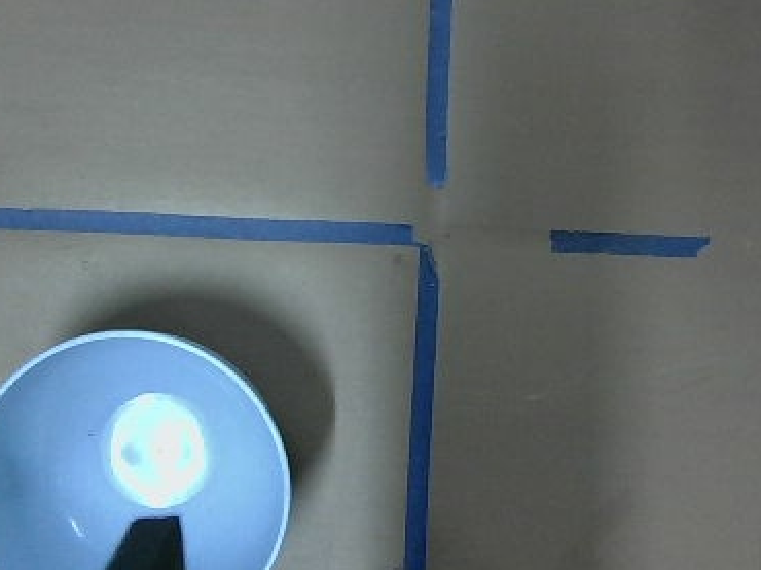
Q1. quick check: the blue bowl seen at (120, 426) left or right of the tool tip
A1. left

Q2. How far past the fingertips, in the pointing direction, is the blue bowl? Give it in cm. Digits only.
A2. 28.0

